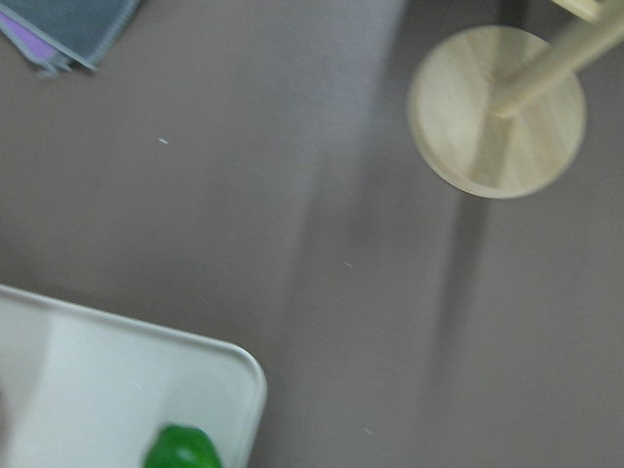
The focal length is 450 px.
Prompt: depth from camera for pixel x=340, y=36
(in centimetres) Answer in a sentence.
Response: The camera is separated from pixel x=340, y=36 by 38.8 centimeters.

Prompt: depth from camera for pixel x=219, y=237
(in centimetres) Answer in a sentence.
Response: The camera is separated from pixel x=219, y=237 by 36.0 centimeters.

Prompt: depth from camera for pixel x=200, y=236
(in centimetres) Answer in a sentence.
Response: The camera is separated from pixel x=200, y=236 by 35.9 centimeters.

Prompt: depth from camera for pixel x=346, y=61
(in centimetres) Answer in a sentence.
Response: The camera is separated from pixel x=346, y=61 by 38.6 centimeters.

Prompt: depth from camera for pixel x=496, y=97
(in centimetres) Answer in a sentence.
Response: The camera is separated from pixel x=496, y=97 by 36.7 centimeters.

